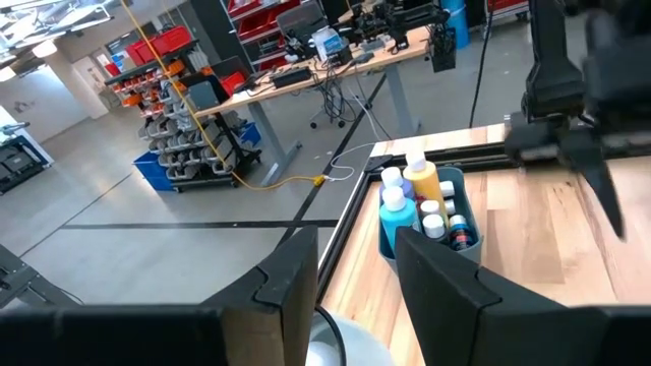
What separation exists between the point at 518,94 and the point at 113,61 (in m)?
3.398

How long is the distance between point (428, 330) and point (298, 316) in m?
0.032

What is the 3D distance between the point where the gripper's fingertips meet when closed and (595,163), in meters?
0.260

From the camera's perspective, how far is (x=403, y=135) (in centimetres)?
273.3

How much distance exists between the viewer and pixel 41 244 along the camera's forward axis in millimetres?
3616

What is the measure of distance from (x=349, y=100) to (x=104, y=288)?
2887mm

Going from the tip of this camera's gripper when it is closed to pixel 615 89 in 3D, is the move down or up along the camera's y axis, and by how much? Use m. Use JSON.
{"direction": "up", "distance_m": 0.088}

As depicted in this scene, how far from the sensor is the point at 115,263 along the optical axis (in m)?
2.715

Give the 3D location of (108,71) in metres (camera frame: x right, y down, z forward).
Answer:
(-1.975, -1.027, 2.925)

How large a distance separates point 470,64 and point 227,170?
273.0 cm

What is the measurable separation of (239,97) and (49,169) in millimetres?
5099

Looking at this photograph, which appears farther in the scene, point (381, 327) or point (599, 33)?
point (381, 327)

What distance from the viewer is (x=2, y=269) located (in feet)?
5.907

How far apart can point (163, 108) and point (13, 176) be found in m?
4.169

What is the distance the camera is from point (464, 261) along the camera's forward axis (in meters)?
0.076

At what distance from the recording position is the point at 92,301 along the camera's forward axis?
2.387 metres

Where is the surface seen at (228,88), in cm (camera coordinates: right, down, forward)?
(-77.2, -75.0, 253.6)

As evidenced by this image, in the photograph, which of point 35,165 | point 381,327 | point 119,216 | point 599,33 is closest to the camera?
point 599,33

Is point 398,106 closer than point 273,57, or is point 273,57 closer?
point 398,106

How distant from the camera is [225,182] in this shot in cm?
318.2

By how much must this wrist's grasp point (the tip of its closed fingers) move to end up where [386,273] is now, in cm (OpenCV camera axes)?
(8.5, 12.7, 43.4)

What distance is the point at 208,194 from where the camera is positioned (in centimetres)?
318.4

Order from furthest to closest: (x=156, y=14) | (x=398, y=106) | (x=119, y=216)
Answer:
(x=156, y=14) > (x=119, y=216) > (x=398, y=106)

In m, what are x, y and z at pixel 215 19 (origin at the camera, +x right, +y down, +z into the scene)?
(-1.687, -2.479, 4.872)

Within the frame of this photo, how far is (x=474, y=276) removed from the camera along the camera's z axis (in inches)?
2.72

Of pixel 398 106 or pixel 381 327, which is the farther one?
pixel 398 106

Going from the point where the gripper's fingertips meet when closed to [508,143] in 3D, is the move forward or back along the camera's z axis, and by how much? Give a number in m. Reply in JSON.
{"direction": "forward", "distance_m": 0.206}
